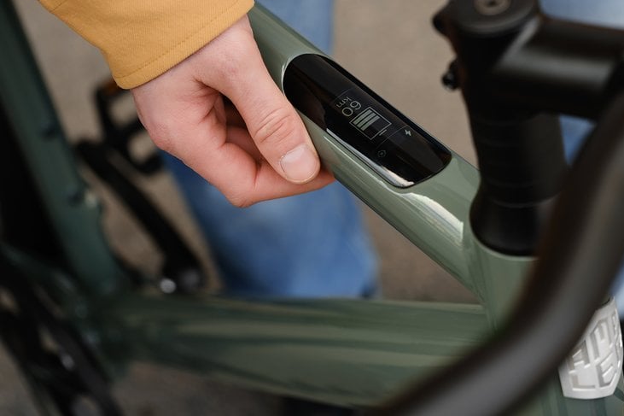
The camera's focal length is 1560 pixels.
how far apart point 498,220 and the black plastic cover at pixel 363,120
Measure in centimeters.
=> 14.9
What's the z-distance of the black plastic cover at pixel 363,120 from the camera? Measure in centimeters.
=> 90.8
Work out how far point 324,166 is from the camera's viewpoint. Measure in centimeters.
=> 93.7
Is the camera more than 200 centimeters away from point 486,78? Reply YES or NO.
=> NO.
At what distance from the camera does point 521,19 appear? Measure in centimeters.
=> 69.4
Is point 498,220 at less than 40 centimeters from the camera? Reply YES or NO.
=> NO.
